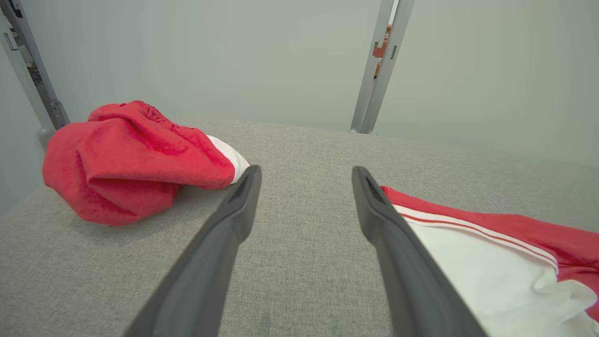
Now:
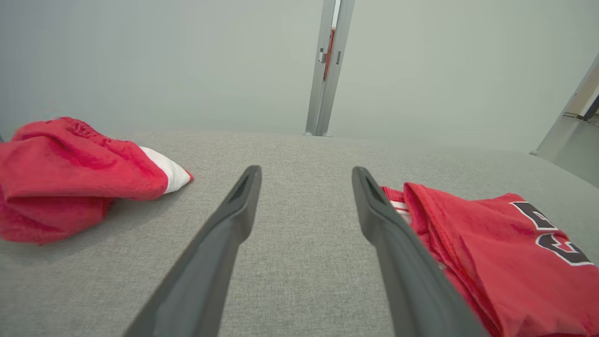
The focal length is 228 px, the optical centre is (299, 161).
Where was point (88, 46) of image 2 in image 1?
[148, 35]
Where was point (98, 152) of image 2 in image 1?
[171, 138]
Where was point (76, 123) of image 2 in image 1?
[148, 108]
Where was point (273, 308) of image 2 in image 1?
[349, 319]
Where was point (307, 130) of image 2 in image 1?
[352, 127]
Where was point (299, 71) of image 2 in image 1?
[350, 65]
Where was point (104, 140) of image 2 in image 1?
[172, 126]
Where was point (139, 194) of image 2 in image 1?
[209, 183]
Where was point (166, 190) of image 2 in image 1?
[233, 180]
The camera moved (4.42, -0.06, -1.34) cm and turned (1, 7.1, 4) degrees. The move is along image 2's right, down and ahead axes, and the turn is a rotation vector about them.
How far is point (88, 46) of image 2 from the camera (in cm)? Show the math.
In image 1: (148, 35)
Lens distortion: too large to triangulate
Estimated depth ≈ 57.6 cm
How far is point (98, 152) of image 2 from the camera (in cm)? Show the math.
In image 1: (171, 138)
Lens distortion: too large to triangulate
Estimated depth ≈ 21.8 cm
